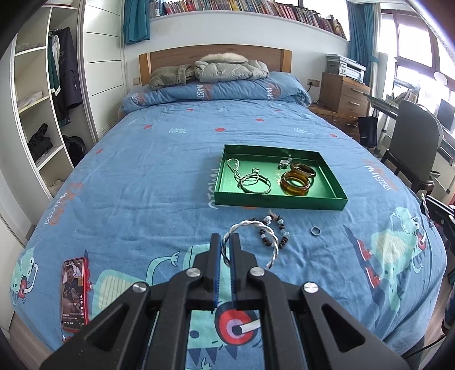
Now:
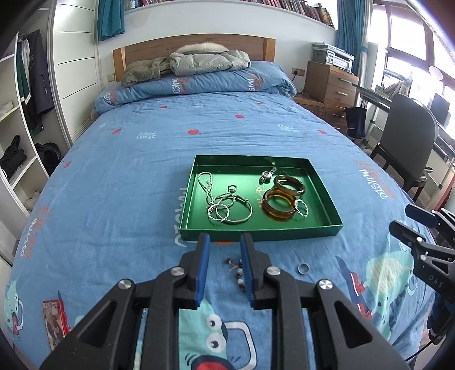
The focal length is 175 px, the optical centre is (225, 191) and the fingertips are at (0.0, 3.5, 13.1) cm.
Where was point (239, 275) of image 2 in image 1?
[263, 231]
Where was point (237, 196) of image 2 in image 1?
[259, 176]
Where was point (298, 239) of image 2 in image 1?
[310, 209]
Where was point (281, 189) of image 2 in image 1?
[296, 172]
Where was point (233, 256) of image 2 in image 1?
[257, 216]
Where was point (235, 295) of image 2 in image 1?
[259, 248]
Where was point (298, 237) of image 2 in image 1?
[310, 208]
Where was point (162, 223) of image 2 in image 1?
[197, 191]
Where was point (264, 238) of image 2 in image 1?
[282, 206]
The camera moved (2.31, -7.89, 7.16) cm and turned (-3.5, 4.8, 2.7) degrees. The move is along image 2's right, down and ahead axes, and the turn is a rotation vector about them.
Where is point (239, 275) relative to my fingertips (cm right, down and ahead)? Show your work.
Match in image 1: (263, 231)
Lens distortion: too large to triangulate
Estimated depth ≈ 24.4 cm
Right of the camera ≈ 2.2 cm
Down from the camera ≈ 12.8 cm
From the fingertips = (right, down, depth) − fingertips = (2.2, 12.8, 24.4) − (0.0, 3.5, 13.1) = (2.2, 9.3, 11.3) cm
Between the fingers? no
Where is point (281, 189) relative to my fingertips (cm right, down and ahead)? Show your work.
Match in image 1: (296, 172)
Lens distortion: too large to triangulate
Estimated depth ≈ 35.1 cm
Right of the camera ≈ 11.8 cm
Down from the camera ≈ -0.4 cm
From the fingertips = (right, down, depth) − fingertips = (11.8, -0.4, 35.1) − (0.0, 3.5, 13.1) = (11.8, -3.9, 22.0) cm
Between the fingers? no
